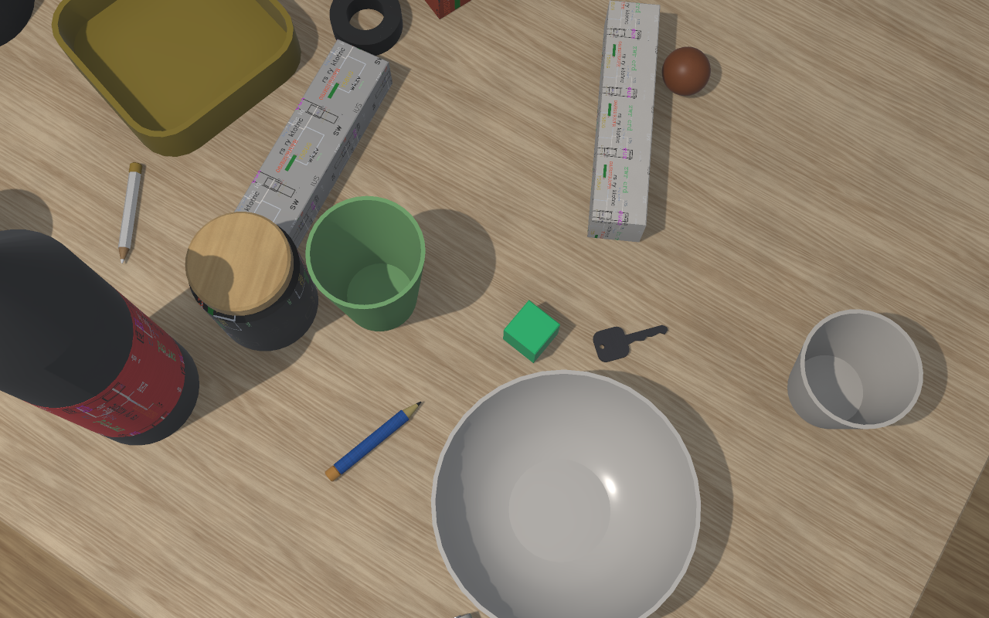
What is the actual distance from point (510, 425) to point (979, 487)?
120.4 cm

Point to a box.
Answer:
[624,122]

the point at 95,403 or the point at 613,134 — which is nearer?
the point at 95,403

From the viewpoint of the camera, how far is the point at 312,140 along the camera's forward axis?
811 mm

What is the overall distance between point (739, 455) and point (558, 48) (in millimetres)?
371

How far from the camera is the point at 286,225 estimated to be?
2.594 ft

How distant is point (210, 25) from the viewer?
876 mm

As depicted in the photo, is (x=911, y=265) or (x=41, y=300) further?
(x=911, y=265)

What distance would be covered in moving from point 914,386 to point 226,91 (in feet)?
1.859

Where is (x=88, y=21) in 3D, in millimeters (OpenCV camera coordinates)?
(-346, -245, 877)

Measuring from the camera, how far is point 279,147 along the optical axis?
809 mm

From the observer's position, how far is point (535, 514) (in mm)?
764

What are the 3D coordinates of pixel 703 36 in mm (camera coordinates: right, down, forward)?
(179, -234, 881)

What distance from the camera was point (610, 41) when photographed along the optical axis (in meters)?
0.834

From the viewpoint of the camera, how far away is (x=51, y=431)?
78.2cm

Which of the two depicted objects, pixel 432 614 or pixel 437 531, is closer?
pixel 437 531

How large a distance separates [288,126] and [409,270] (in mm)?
152

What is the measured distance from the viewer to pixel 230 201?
0.835m
